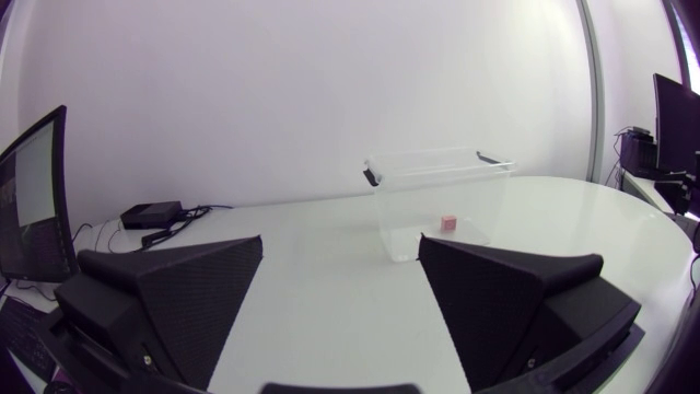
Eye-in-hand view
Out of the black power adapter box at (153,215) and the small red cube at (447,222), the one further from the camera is the black power adapter box.
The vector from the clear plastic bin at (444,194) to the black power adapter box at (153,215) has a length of 82 cm.
